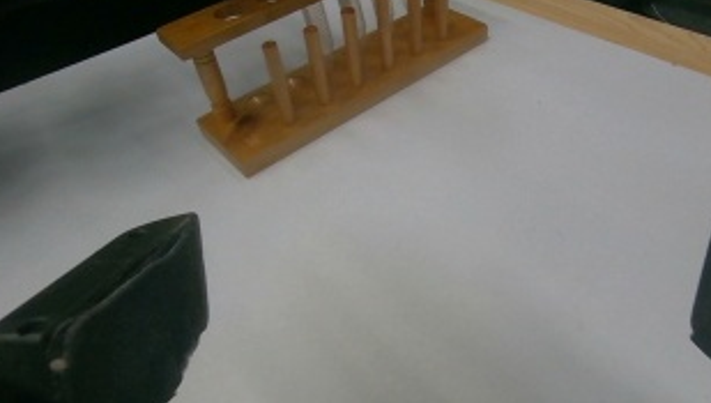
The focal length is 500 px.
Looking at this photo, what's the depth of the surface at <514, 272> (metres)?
0.26 metres.

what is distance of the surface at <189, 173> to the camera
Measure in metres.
0.35 metres.

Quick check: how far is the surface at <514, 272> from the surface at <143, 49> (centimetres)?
41 centimetres.

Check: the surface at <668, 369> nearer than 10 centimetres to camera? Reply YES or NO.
NO.

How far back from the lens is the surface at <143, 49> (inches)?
19 inches.

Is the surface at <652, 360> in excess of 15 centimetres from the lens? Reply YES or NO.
YES.

